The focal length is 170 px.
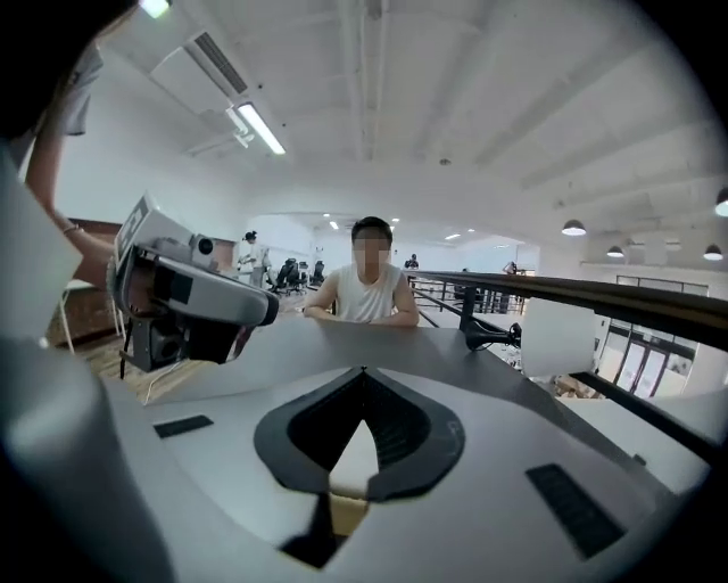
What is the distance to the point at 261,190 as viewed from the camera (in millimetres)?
3419

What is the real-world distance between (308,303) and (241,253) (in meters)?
3.948

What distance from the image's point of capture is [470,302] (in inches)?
32.85

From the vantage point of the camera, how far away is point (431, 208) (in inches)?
130.37

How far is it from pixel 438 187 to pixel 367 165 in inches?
60.71

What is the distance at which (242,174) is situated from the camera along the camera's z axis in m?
3.076

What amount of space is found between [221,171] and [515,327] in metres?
4.691

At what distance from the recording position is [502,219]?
323.8 centimetres

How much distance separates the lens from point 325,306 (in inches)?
36.20

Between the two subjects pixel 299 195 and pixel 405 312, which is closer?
pixel 405 312

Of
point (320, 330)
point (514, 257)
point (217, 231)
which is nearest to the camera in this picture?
point (320, 330)

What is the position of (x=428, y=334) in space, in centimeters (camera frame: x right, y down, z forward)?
(26.5, 19.6, 68.4)

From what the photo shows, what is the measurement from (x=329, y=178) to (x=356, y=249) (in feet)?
10.907

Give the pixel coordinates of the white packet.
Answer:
(355, 461)

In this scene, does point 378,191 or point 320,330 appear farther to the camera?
point 378,191

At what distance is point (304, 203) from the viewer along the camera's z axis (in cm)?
347.8

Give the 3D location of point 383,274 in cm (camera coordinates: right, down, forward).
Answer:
(9.7, -6.4, 87.6)

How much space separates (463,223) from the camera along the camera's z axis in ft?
10.951
